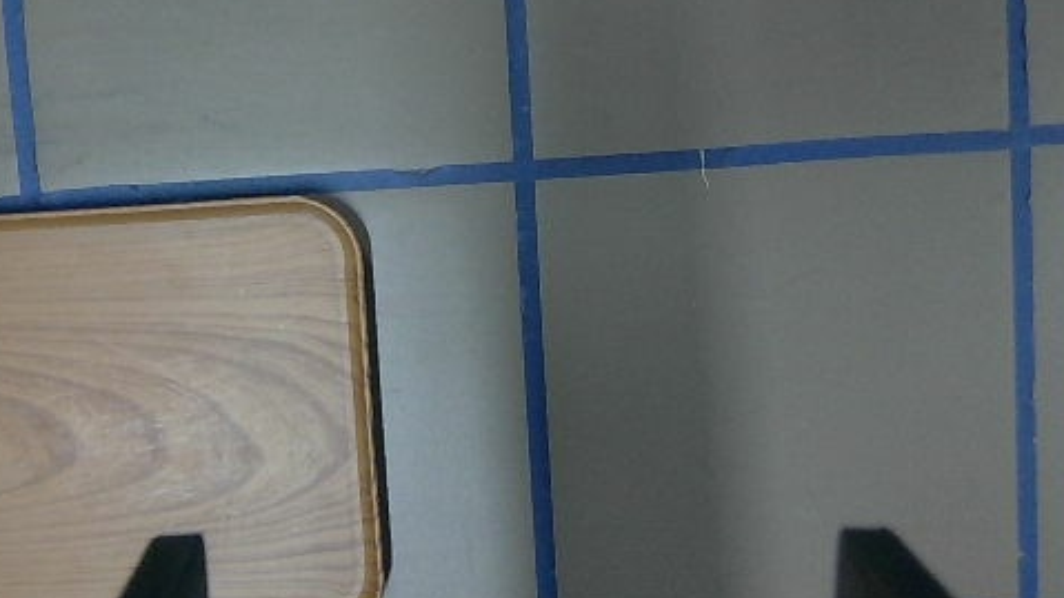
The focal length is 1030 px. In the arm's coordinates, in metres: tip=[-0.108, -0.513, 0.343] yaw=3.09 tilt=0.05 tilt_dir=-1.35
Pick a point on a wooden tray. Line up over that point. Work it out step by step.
Wooden tray: pixel (1, 399)
Where the gripper would land: (471, 264)
Error right in the image ≈ -0.235 m
Error up in the image ≈ -0.066 m
Image right, in the arm's axes = (cos(yaw), sin(yaw)) = (cos(3.09), sin(3.09)) = (-0.999, 0.052)
Image up, in the arm's axes = (-sin(yaw), cos(yaw)) = (-0.052, -0.999)
Move = error right × image right + error up × image up = -0.235 × (-0.999, 0.052) + (-0.066) × (-0.052, -0.999) = (0.238, 0.054) m
New position = tip + move = (-0.108, -0.513) + (0.238, 0.054) = (0.130, -0.459) m
Length of the move = √(0.238² + 0.054²) = 0.244 m
Lined up to begin with (within 0.02 m)? 0.244 ≥ 0.02, so no
